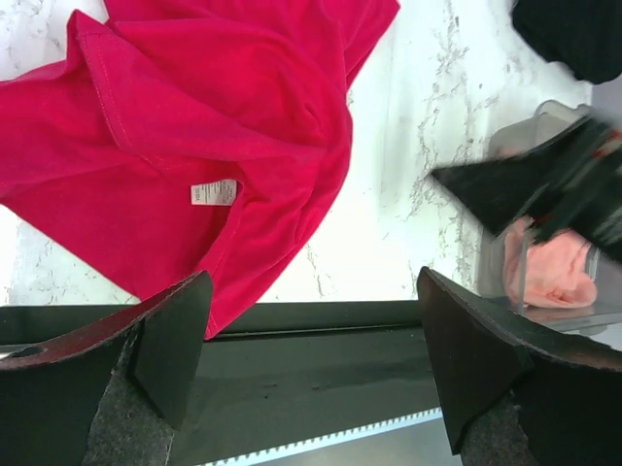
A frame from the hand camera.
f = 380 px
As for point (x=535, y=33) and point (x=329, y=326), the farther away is point (x=535, y=33).
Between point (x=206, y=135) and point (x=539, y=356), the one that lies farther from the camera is point (x=206, y=135).
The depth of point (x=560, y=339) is 8 cm.
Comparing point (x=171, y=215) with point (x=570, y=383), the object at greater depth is point (x=171, y=215).
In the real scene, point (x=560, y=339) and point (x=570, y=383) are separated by 3 cm, point to point.
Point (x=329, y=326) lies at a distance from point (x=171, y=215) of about 21 cm.
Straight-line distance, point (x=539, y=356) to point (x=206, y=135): 28 cm.
